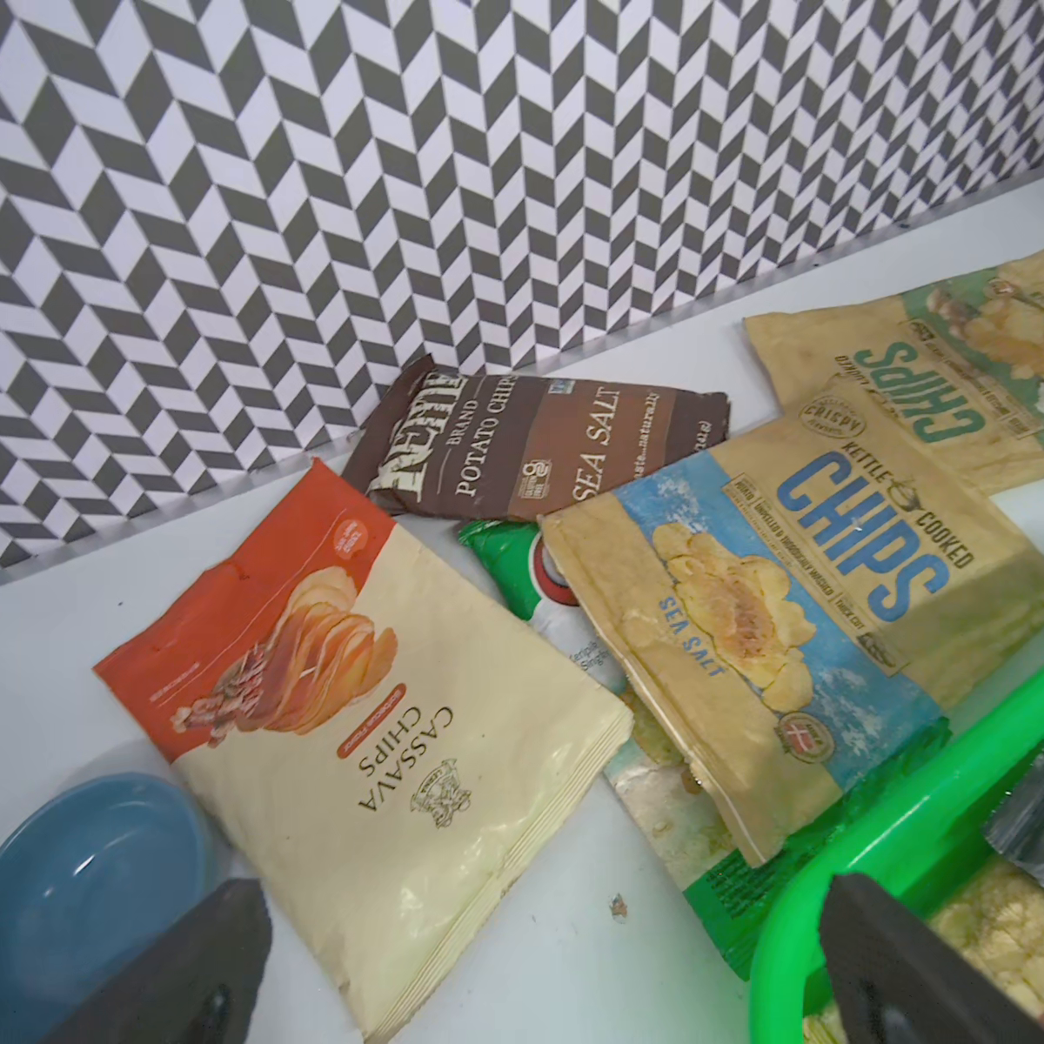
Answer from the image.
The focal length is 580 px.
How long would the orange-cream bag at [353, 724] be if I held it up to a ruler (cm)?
26.1
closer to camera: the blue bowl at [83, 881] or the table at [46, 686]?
blue bowl
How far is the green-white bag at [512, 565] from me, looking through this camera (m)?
0.369
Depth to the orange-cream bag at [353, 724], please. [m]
0.319
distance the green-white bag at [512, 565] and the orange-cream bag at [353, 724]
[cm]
12.9
